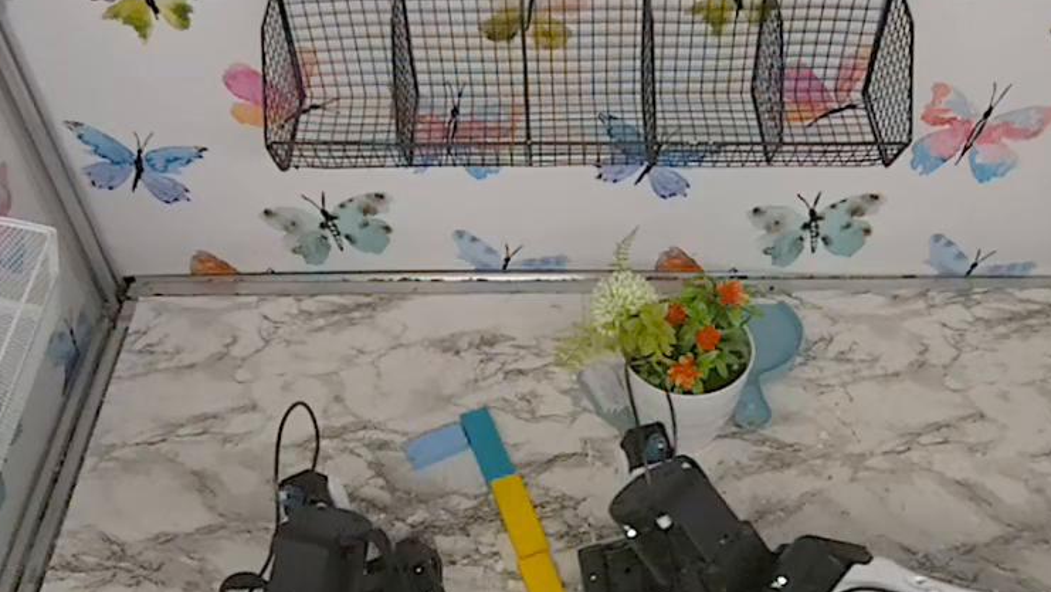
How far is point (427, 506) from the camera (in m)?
1.051
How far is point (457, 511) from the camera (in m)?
1.043
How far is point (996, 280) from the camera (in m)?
1.274
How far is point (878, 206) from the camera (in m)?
1.205
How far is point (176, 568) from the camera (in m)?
1.011
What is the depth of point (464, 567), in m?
1.008
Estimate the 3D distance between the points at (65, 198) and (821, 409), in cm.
83.6
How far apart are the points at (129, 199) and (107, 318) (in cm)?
16.4
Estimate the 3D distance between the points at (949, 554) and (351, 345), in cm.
65.7
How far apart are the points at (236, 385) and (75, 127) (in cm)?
31.1
